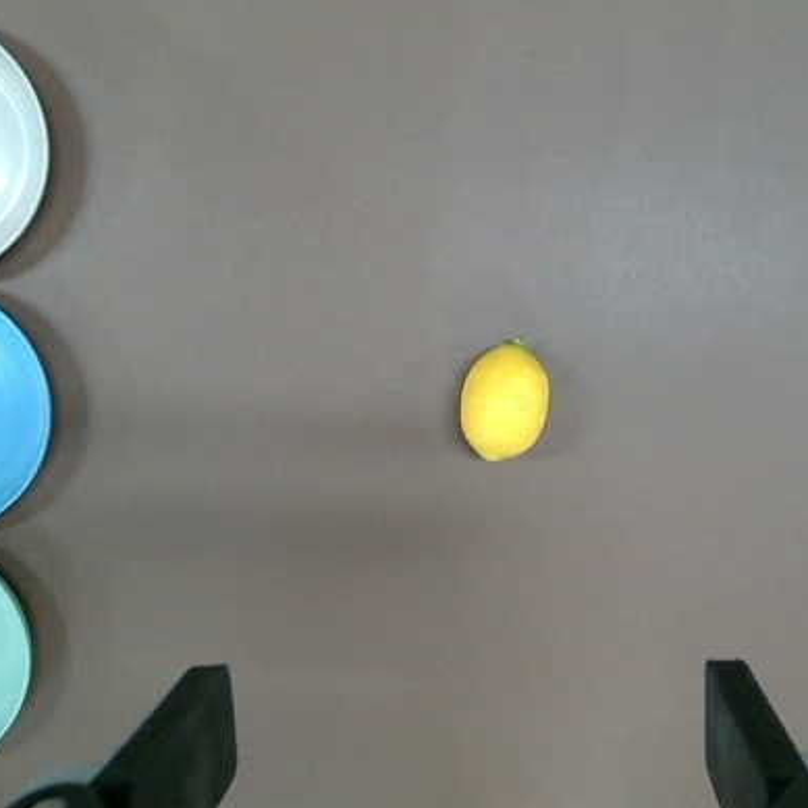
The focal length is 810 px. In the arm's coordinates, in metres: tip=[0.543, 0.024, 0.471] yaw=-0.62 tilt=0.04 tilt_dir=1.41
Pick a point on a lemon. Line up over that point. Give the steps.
Lemon: at (503, 399)
Spot straight below the gripper: (515, 421)
Gap right in the picture ≈ -0.007 m
Gap up in the picture ≈ 0.016 m
Picture right, in the arm's axes = (cos(yaw), sin(yaw)) = (cos(-0.62), sin(-0.62)) = (0.814, -0.581)
Picture up, in the arm's axes = (-sin(yaw), cos(yaw)) = (0.581, 0.814)
Move = gap right × picture right + gap up × picture up = -0.007 × (0.814, -0.581) + 0.016 × (0.581, 0.814) = (0.004, 0.017) m
Goal = tip + move = (0.543, 0.024) + (0.004, 0.017) = (0.547, 0.041) m
Distance to move = √(0.004² + 0.017²) = 0.017 m
Lined up already (within 0.02 m)? 0.017 < 0.02, so yes
